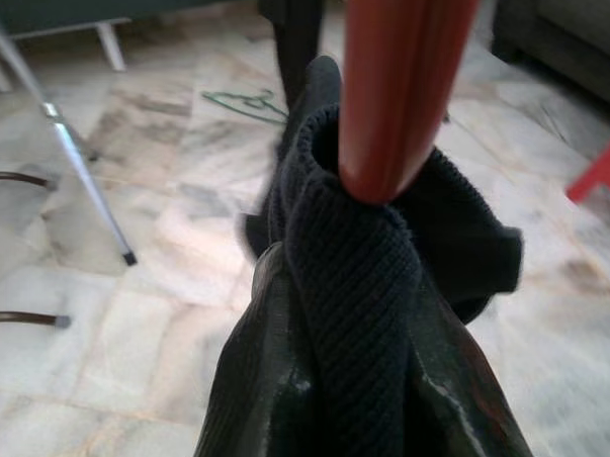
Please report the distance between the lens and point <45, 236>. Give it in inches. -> roughly 36.2 inches
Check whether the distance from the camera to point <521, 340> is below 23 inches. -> no
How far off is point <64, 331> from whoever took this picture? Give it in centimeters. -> roughly 79.0 centimeters
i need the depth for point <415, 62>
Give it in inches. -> roughly 2.0 inches
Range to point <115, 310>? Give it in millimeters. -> roughly 818 millimeters
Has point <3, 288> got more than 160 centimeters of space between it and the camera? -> no
